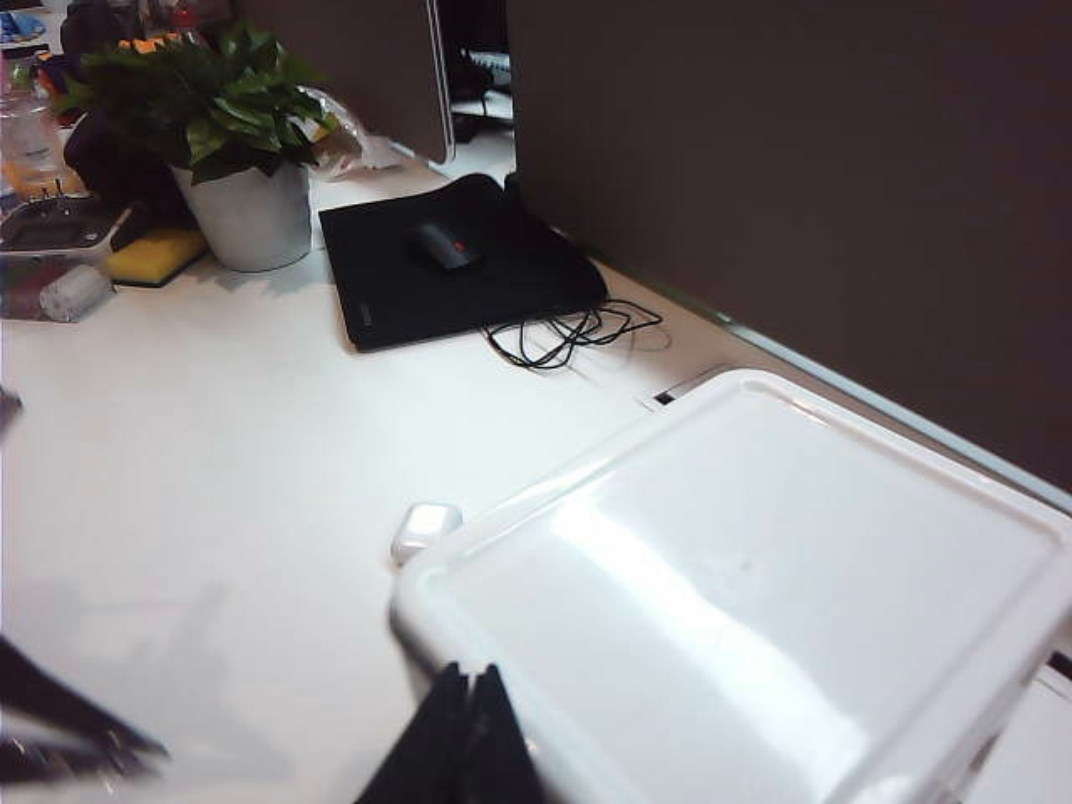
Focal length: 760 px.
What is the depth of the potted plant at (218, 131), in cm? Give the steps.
Actual size ≈ 18.4 cm
Edges: (176, 174), (293, 56)
Apparent size = √((293 − 176)² + (174 − 56)²) = 166 px
Distance = focal length × actual size ÷ apparent size = 760 × 18.4 ÷ 166 = 84.2 cm
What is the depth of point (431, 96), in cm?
113.3
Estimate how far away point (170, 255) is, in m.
0.947
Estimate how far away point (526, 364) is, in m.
0.753
